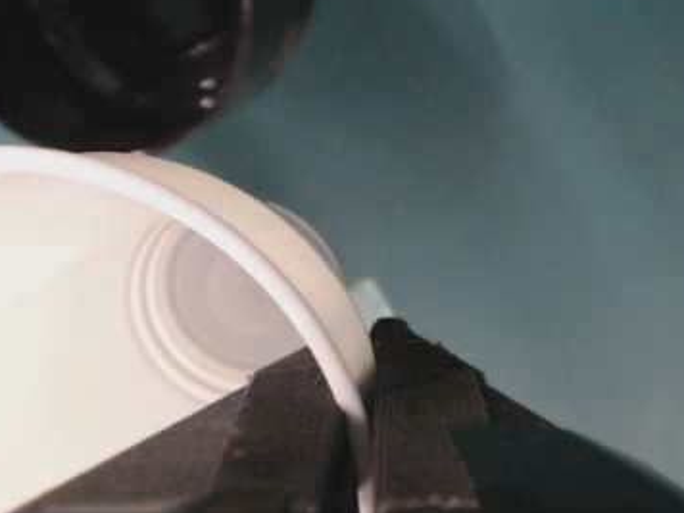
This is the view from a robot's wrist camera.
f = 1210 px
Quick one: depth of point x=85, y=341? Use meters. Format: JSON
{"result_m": 0.16}
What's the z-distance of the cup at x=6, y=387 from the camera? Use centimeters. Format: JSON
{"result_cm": 15}
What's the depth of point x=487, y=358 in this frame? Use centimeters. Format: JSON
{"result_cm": 33}
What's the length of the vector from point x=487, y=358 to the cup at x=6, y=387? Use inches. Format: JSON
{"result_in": 8}
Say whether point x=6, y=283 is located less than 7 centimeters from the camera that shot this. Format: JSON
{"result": false}
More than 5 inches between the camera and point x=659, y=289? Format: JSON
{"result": true}
